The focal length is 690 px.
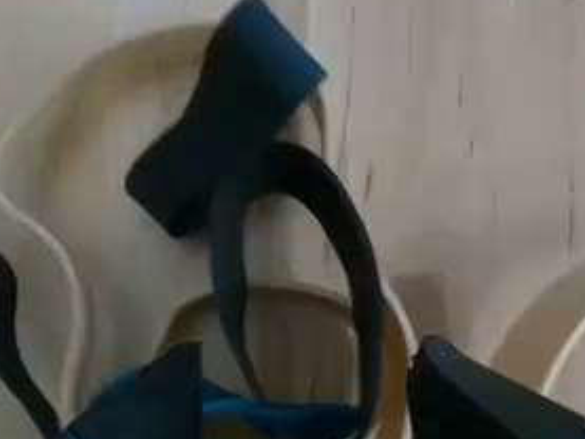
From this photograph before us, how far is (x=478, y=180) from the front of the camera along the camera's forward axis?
147 mm

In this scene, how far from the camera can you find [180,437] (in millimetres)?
80

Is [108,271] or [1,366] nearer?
[1,366]

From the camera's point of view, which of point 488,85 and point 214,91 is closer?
point 214,91

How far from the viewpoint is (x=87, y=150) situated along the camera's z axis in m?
0.149

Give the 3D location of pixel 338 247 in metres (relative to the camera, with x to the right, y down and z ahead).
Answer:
(0.008, 0.005, 0.128)

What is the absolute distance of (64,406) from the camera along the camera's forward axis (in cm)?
12.3

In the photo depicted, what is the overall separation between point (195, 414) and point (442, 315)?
7.0 cm

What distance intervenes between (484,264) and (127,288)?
7.5 cm

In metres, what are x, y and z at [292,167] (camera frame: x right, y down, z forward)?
(0.000, -0.009, 0.127)

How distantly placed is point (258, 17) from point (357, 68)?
46mm

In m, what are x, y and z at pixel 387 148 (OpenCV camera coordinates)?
(0.020, -0.015, 0.148)

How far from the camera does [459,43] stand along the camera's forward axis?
0.152 meters

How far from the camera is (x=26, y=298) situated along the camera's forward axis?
0.144 meters

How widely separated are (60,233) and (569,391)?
0.364ft

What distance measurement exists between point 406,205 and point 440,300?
0.021m

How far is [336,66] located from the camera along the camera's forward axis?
15.1cm

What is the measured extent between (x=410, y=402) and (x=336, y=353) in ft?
0.129

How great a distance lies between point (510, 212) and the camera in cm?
14.6

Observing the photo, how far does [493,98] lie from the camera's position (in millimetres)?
150
